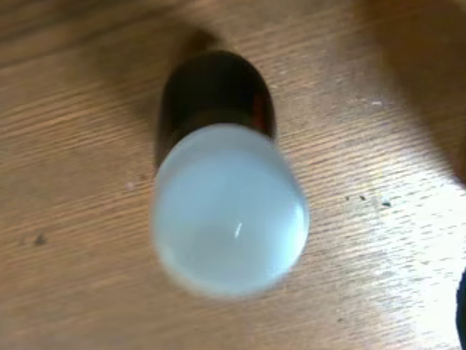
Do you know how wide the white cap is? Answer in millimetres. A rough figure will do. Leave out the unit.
28

